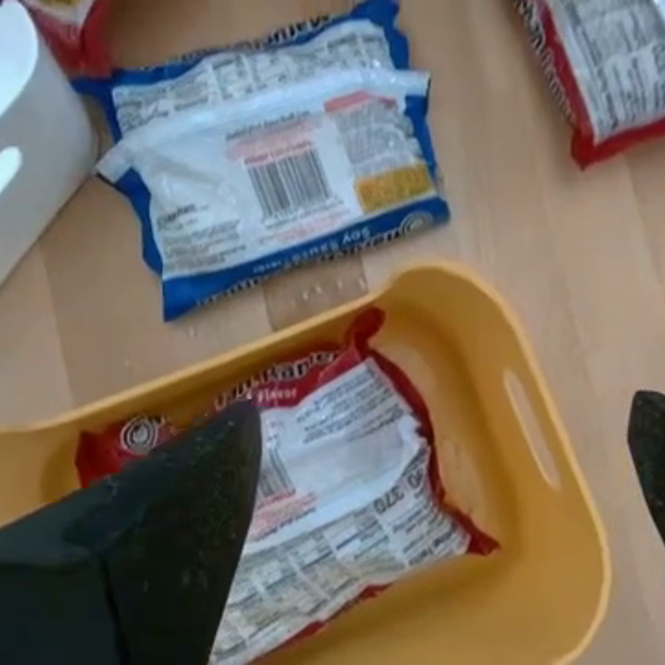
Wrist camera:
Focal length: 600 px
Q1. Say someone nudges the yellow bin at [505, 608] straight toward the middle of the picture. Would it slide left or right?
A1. left

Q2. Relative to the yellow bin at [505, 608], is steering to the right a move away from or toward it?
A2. toward

